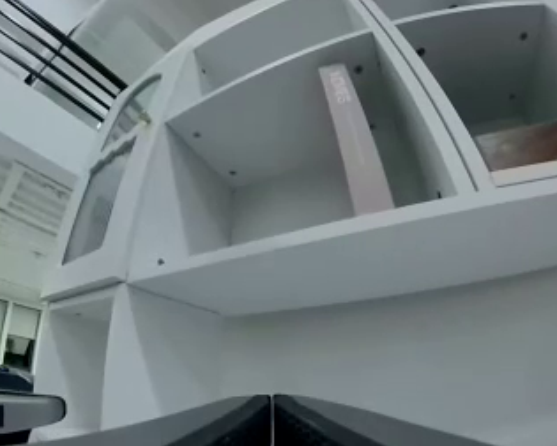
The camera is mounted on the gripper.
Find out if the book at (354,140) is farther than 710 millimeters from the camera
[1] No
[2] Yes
[1]
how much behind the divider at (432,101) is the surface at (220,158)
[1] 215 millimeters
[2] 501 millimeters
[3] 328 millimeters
[3]
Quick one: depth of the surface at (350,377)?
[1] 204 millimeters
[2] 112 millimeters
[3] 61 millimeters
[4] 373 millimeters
[4]
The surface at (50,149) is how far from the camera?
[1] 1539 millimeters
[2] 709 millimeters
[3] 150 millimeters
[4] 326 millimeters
[1]
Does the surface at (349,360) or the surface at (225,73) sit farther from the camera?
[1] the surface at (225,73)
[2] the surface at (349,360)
[1]
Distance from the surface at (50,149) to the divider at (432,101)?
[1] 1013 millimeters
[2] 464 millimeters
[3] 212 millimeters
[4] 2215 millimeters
[4]
